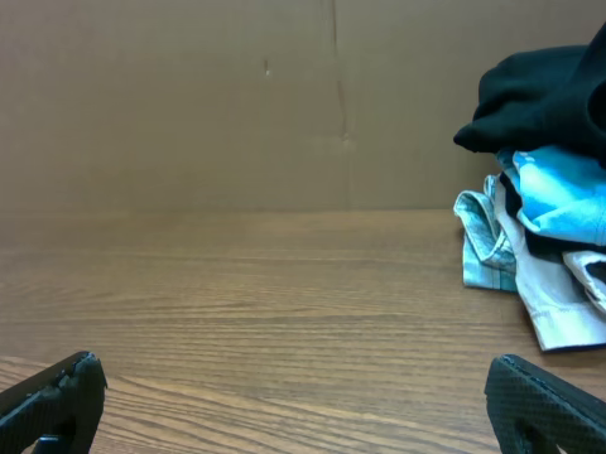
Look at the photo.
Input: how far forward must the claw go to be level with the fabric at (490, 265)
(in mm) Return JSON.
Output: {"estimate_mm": 273}
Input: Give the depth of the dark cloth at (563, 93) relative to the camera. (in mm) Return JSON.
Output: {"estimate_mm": 297}
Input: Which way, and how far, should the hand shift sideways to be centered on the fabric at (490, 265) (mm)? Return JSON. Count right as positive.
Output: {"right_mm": 188}
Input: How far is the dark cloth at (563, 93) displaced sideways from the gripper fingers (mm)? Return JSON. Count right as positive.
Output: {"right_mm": 195}
